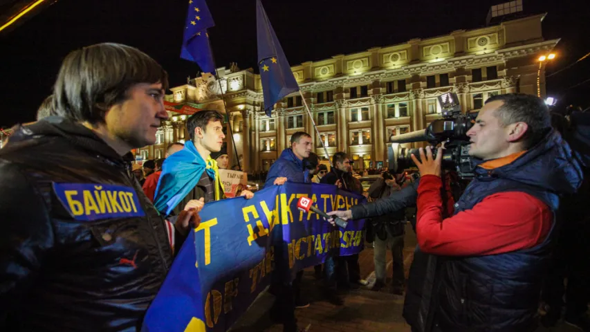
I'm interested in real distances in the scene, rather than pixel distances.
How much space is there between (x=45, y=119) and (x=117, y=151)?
339mm

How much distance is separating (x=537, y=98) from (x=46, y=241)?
284 cm

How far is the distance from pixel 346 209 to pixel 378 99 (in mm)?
44488

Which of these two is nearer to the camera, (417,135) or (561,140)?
(561,140)

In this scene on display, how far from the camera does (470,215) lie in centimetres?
185

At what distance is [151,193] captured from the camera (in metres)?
4.77

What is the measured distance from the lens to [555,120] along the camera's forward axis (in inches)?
119

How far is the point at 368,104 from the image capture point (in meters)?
47.2

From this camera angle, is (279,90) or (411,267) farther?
(279,90)

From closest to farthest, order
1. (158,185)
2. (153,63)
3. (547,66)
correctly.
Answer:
(153,63) < (158,185) < (547,66)

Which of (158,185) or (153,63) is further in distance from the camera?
(158,185)

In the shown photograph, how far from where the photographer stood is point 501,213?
1745mm

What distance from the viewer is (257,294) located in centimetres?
323

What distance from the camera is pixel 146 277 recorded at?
1.23 metres

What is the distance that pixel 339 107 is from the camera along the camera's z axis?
49219mm

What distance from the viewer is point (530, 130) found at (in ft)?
6.31

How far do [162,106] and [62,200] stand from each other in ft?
2.47

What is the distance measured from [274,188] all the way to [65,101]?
104 inches

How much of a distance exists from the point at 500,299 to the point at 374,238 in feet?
13.0

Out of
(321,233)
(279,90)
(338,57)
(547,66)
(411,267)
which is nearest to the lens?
(411,267)

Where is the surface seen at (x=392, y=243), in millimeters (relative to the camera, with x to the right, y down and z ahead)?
(1915, 1515, 5621)

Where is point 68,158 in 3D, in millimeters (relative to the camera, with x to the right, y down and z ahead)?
(-848, -30, 1070)

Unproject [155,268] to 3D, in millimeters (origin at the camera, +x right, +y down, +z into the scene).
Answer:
(-625, 459, 1280)
